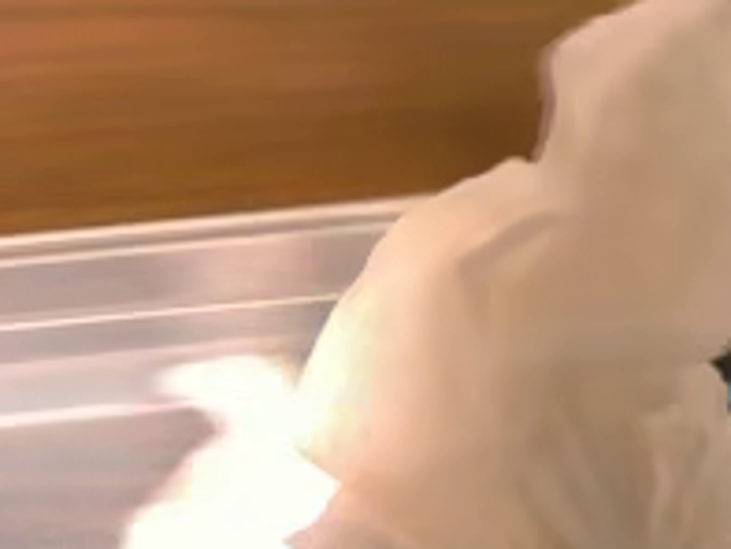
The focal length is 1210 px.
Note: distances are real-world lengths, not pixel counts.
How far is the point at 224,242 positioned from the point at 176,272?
1.4 cm

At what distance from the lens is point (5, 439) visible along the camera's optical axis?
31.0 cm

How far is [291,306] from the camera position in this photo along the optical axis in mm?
306

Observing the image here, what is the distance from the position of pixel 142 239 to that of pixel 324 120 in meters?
0.06

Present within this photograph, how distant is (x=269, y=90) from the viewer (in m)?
0.33

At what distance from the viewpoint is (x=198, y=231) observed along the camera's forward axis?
322mm

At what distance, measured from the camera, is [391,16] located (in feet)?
1.09

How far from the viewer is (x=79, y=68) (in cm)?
34.4

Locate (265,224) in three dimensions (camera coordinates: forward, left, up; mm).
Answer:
(319, 24, 13)

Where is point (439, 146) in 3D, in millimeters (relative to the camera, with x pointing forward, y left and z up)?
(320, -20, 34)

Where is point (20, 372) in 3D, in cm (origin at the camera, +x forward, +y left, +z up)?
(31.4, 8.0, -2.3)

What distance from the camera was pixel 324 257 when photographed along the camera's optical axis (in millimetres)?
311

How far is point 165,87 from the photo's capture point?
338mm

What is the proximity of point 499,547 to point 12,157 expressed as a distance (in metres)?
0.27

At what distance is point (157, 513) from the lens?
0.29 metres
